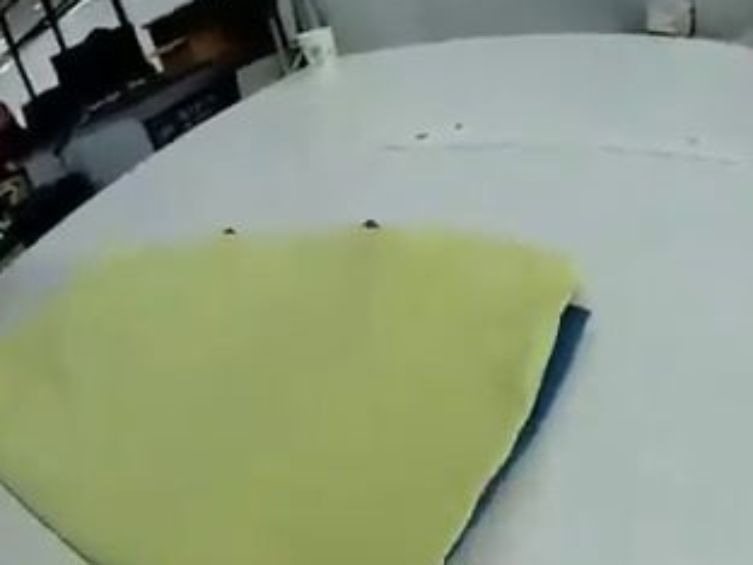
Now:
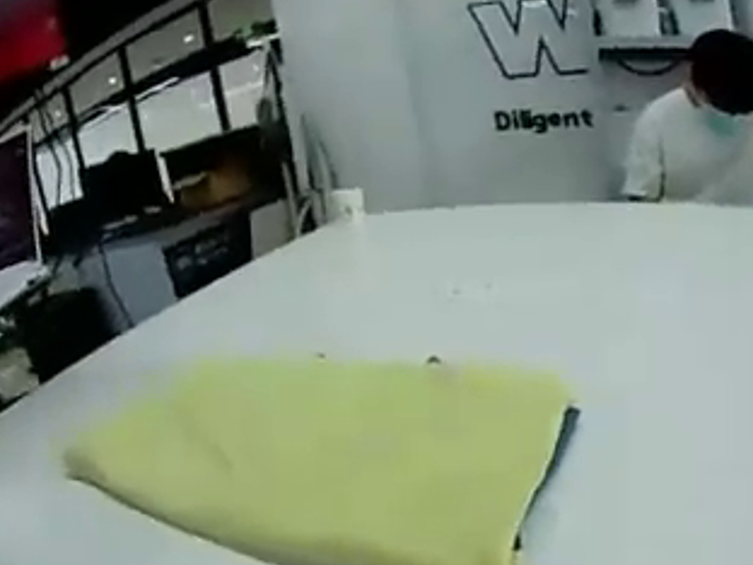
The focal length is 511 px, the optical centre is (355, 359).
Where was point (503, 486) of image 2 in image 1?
[424, 495]
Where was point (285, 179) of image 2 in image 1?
[274, 33]
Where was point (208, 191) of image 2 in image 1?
[190, 56]
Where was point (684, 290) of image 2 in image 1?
[739, 140]
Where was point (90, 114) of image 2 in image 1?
[71, 1]
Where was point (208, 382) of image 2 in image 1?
[91, 290]
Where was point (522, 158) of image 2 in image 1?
out of view
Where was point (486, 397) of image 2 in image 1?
[431, 301]
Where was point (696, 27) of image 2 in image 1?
out of view
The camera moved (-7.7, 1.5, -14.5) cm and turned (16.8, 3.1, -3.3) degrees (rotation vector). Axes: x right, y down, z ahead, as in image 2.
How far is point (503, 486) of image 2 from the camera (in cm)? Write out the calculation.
Same point in image 1: (424, 495)
Lens distortion: small
Without the rotation = (424, 495) rotated by (-16.8, -3.1, 3.3) degrees = (390, 677)
Shift in y = 677 - 486 = 191 px
Pixels from centre = 677 - 359 = 318 px
Depth = (focal length · move down - pixels from centre · move ahead) / shift = (511 · 1.5 - 318 · (-14.5)) / 191 = (766.5 - (-4611)) / 191 = 5377.5 / 191 = 28.2 cm
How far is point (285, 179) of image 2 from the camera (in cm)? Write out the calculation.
Same point in image 1: (274, 33)
Lens distortion: too large to triangulate
Depth ≈ 264.6 cm
